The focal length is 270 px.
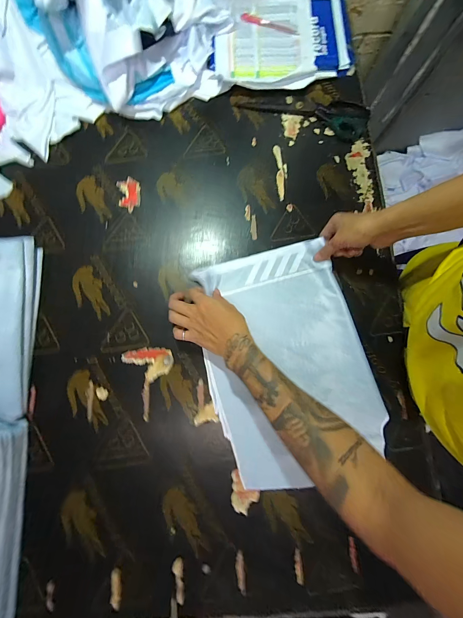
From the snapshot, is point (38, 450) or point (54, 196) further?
point (54, 196)

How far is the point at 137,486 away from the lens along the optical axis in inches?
18.83

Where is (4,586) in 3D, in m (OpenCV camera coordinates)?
(-0.339, 0.406, 0.427)

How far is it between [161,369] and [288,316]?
0.257 meters

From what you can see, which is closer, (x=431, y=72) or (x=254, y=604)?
(x=254, y=604)

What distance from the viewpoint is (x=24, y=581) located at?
18.05 inches

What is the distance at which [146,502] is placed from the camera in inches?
18.80

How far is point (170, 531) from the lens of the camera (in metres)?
0.472

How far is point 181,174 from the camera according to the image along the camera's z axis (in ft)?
1.826

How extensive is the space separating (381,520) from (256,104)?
71.9cm

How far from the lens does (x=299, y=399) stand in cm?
37.1

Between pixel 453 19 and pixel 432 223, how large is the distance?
683mm

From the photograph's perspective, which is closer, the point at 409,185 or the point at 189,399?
the point at 189,399

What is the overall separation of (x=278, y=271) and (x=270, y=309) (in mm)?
74

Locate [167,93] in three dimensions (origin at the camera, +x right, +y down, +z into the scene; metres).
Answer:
(-0.139, -0.466, 0.544)

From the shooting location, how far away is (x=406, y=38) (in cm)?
67.3

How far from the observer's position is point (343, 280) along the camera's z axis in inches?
21.36

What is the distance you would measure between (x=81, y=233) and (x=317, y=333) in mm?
512

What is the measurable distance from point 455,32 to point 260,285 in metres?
0.842

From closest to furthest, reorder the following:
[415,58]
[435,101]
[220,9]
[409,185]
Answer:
[220,9]
[415,58]
[435,101]
[409,185]

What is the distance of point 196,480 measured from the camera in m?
0.492

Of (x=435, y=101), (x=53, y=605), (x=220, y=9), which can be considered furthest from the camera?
(x=435, y=101)

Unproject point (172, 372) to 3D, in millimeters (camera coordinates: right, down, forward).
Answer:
(-112, 112, 509)
